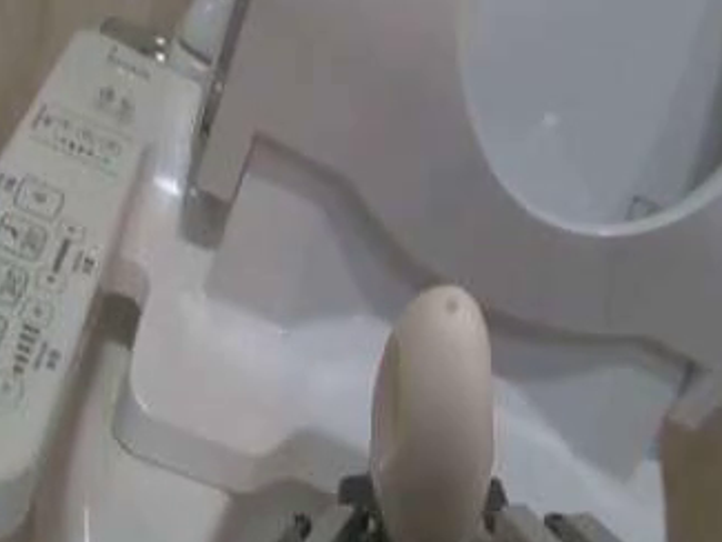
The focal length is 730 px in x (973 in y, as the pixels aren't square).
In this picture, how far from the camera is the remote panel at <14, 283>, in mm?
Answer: It's roughly 330 millimetres from the lens.
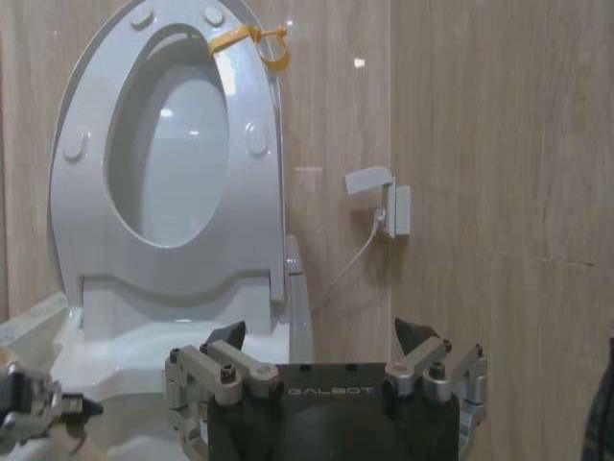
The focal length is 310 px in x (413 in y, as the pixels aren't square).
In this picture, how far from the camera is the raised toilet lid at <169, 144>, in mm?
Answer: It's roughly 570 millimetres from the lens.
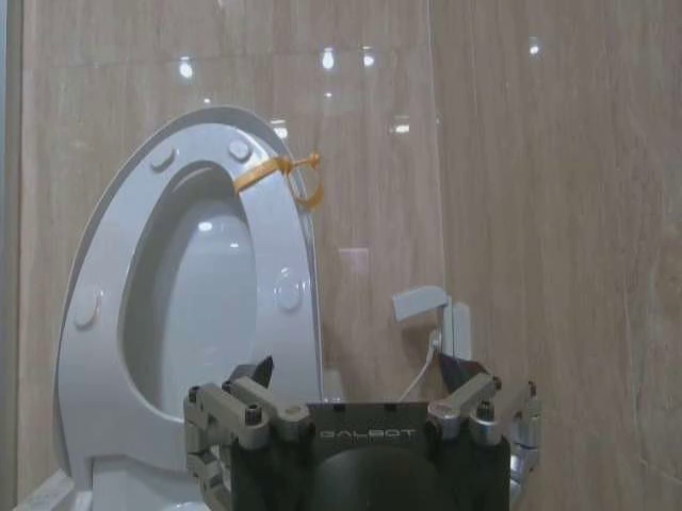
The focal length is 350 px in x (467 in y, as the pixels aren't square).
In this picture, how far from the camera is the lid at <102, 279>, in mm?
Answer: It's roughly 499 millimetres from the lens.
